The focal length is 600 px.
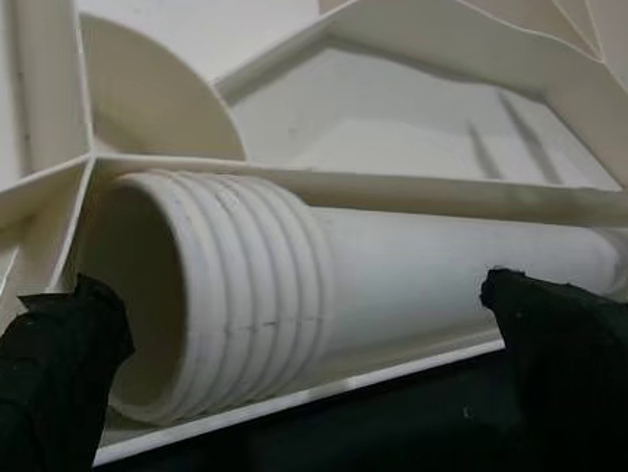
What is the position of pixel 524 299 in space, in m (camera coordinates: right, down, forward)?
(0.033, 0.010, 0.095)

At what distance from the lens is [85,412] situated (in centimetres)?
7.8

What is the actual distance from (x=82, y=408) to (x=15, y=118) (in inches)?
3.51

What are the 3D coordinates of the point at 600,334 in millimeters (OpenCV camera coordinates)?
(35, 12, 76)

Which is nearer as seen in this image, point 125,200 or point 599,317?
point 599,317

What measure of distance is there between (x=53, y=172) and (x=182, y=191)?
2.4 cm

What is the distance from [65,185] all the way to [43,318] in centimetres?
4.0

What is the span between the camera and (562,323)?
0.08 metres

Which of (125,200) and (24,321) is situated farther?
(125,200)

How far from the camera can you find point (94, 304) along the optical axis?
8.8 cm

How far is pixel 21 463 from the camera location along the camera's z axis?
0.06 metres

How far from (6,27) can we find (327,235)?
97 mm

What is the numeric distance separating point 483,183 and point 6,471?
15.4 cm

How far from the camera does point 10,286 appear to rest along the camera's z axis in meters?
0.12

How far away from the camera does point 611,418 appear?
0.232 feet

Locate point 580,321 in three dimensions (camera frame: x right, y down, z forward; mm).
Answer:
(34, 11, 80)

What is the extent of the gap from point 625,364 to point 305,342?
0.06 meters

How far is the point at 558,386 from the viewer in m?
0.08

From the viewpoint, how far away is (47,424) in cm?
6.5

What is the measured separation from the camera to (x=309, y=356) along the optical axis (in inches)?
4.68
